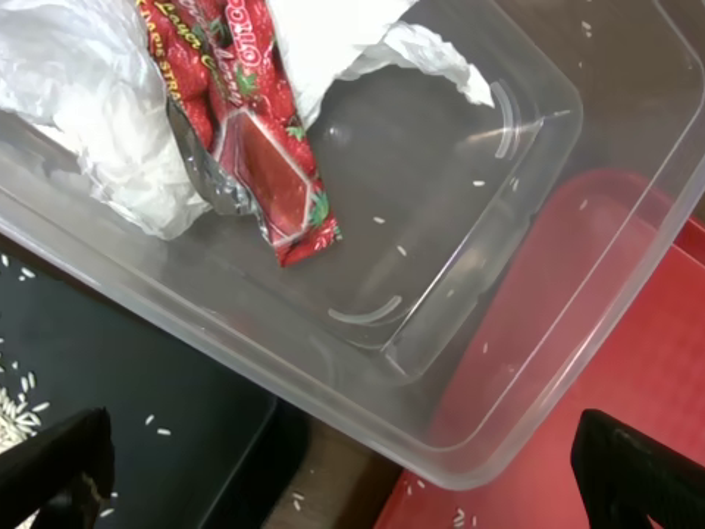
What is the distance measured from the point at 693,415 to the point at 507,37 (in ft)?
0.92

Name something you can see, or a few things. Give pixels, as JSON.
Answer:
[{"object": "clear tub", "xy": [580, 221]}]

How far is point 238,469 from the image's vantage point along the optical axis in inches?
9.60

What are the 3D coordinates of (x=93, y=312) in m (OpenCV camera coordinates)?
(-0.117, 0.022, 0.212)

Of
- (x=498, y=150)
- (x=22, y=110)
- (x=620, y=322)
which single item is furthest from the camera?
(x=620, y=322)

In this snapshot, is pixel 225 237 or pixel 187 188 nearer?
pixel 187 188

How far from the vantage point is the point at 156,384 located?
0.23m

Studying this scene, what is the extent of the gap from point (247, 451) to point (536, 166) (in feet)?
0.70

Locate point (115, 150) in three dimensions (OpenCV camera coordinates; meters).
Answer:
(-0.089, -0.042, 0.176)

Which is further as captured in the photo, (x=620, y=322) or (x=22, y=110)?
(x=620, y=322)

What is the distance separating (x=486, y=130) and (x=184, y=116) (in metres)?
0.15

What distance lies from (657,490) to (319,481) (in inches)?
8.49

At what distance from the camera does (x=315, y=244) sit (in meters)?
0.22

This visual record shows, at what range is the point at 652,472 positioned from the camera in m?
0.07

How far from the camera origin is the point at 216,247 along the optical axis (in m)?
0.22

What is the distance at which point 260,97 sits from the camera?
0.650ft

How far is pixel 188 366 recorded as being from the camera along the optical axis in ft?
0.75

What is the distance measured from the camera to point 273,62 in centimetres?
19.8
